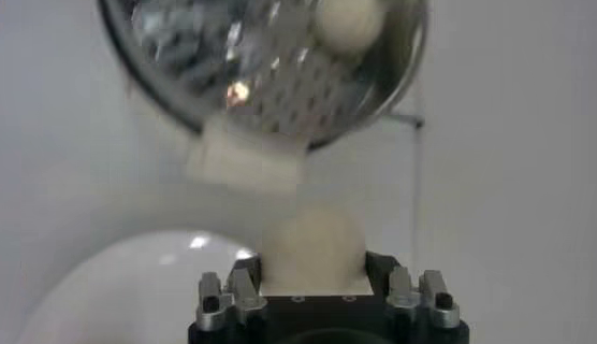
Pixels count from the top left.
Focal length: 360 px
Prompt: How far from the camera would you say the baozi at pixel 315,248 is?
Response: 23.1 centimetres

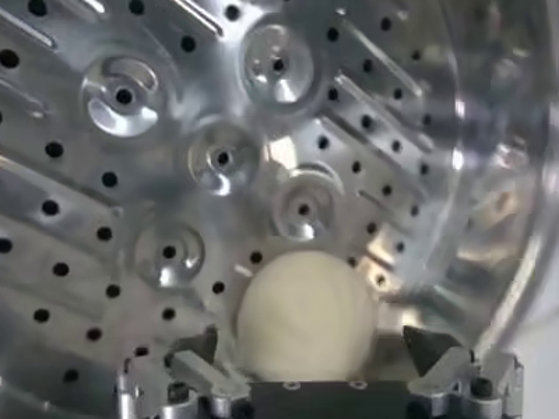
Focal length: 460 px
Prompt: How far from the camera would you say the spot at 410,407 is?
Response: 14.6 centimetres

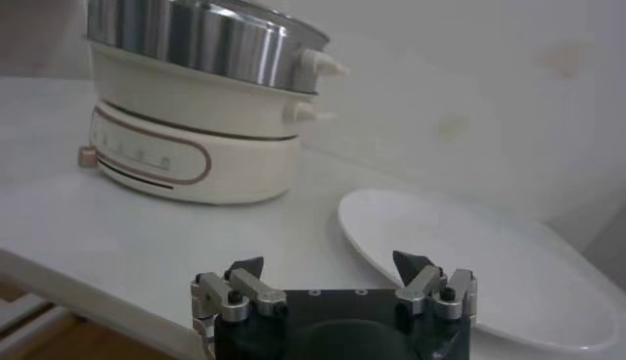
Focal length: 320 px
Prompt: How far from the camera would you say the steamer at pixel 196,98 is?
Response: 32.4 centimetres

